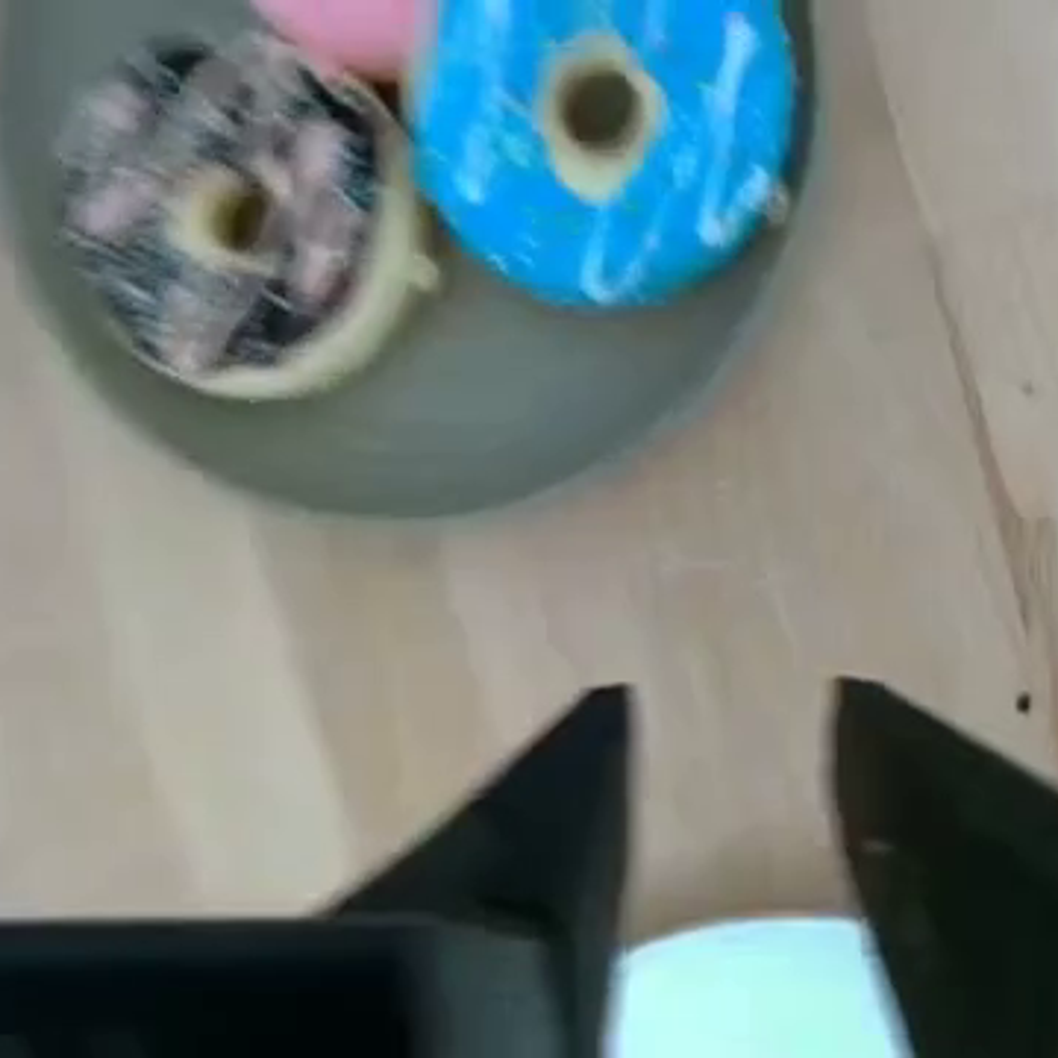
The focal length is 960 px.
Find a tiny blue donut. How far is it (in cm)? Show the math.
Pixel: (603, 116)
Edges: (418, 152), (786, 152)
Size in the image = 786 − 418 = 368 px
Actual size ≈ 7.2 cm
Depth = focal length × actual size ÷ size in the image = 960 × 7.2 ÷ 368 = 18.8 cm
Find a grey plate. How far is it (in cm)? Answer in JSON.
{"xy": [512, 392], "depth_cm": 22.3}
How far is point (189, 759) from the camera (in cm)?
24.4
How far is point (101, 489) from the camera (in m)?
0.238
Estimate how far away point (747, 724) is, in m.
0.234
